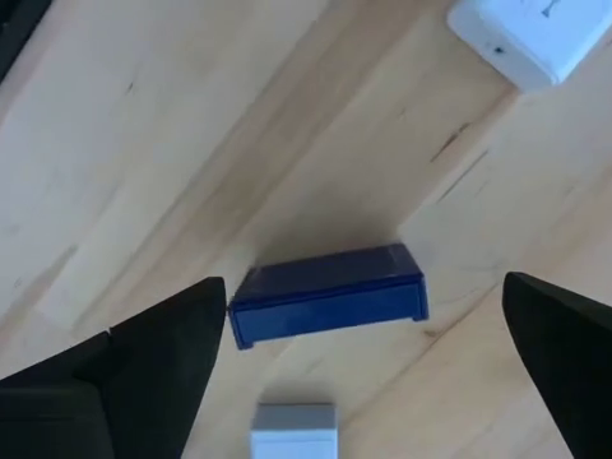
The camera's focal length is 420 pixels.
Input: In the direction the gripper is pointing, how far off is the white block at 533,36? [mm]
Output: ~34 millimetres
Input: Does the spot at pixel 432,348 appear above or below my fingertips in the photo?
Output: below
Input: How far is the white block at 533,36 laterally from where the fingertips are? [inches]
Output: 2 inches to the right
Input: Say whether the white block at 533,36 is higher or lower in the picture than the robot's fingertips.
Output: higher
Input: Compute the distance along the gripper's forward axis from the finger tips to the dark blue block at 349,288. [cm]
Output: ~2 centimetres
